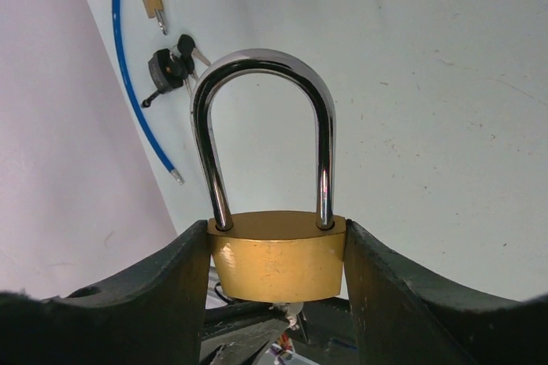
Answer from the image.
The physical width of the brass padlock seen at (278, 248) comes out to 1.8in.
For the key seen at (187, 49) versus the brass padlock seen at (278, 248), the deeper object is the key.
